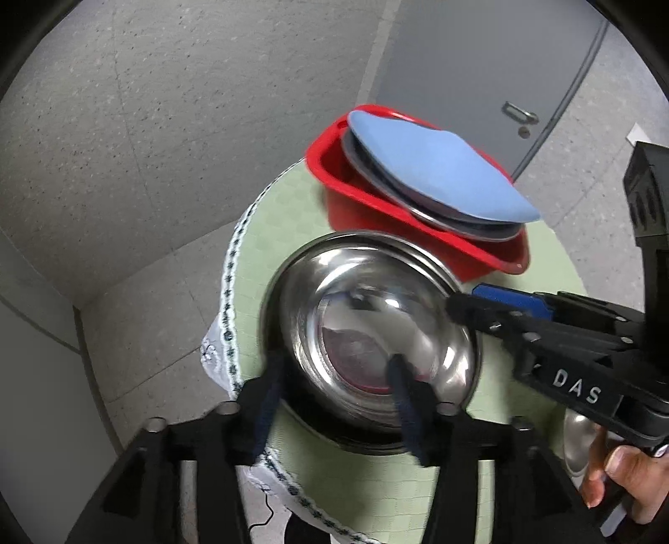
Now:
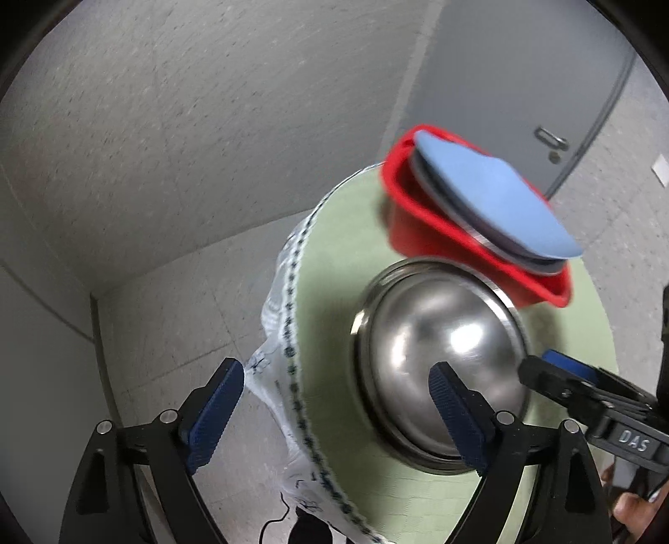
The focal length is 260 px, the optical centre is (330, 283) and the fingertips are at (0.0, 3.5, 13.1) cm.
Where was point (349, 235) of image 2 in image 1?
[290, 219]
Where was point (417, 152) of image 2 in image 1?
[350, 132]
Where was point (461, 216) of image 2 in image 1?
[391, 188]
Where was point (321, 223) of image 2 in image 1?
[261, 211]
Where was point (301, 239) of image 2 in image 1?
[241, 229]
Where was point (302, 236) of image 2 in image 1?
[242, 225]
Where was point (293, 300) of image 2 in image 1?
[231, 287]
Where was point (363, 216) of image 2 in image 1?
[305, 200]
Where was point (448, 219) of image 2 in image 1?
[378, 193]
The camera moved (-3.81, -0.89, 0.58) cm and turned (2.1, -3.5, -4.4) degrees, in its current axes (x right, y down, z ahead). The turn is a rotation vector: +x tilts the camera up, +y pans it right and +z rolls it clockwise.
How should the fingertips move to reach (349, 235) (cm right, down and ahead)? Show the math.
Same point in image 1: (290, 219)
Lens distortion: small
With the camera's turn undone = (290, 219) rotated by (-2.1, 3.5, 4.4) degrees = (311, 227)
Shift in x = 311 − 349 = -38 px
Pixels from centre = 311 − 330 = -19 px
Depth = (focal length × move right − pixels from centre × move ahead) ÷ shift = (260 × (-3.81) − (-19) × 0.58) ÷ (-38) = (-990.6 − (-11.02)) ÷ (-38) = -979.58 ÷ (-38) = 25.8 cm
Right of the camera = (x − centre x) × depth ÷ focal length = (349 − 330) × 25.8 ÷ 260 = 1.9 cm
Down from the camera = (y − centre y) × depth ÷ focal length = (235 − 283) × 25.8 ÷ 260 = -4.8 cm
From the fingertips = (right, down, depth) − fingertips = (1.9, -4.8, 25.8) − (0.0, 3.5, 13.1) = (1.9, -8.3, 12.7) cm
Would closing now pinch that exact spot? no
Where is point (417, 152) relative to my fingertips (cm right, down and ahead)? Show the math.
Same point in image 1: (350, 132)
Lens distortion: too large to triangulate
Estimated depth ≈ 21.1 cm
Right of the camera ≈ 8.1 cm
Down from the camera ≈ -12.1 cm
From the fingertips = (right, down, depth) − fingertips = (8.1, -12.1, 21.1) − (0.0, 3.5, 13.1) = (8.1, -15.6, 8.0) cm
Would closing now pinch that exact spot? no
